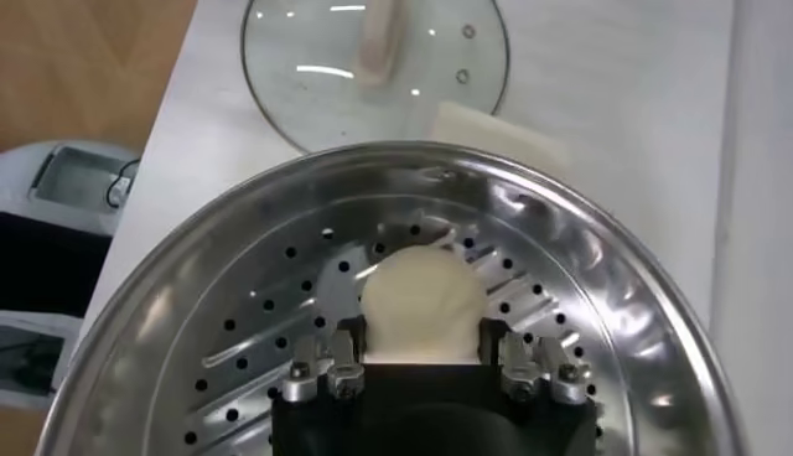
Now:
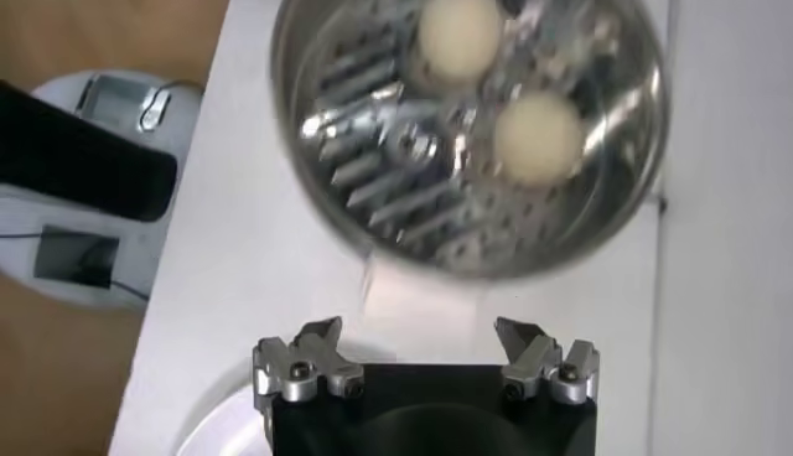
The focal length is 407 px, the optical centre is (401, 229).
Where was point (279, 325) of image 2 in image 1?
out of view
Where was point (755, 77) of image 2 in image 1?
out of view
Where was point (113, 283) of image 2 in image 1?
[55, 389]
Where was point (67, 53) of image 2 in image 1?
[45, 108]
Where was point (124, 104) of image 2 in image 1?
[90, 177]
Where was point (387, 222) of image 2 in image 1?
out of view
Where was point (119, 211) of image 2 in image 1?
[65, 311]
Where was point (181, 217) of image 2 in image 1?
out of view
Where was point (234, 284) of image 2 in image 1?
out of view
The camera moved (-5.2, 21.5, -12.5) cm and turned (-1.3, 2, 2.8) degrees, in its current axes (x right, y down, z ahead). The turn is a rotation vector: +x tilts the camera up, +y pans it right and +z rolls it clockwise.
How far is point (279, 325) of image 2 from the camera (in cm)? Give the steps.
Same point in image 1: out of view, so can't triangulate
Depth by eye ≈ 45.6 cm
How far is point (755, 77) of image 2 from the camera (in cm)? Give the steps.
Same point in image 1: out of view, so can't triangulate
Depth by eye ≈ 56.7 cm
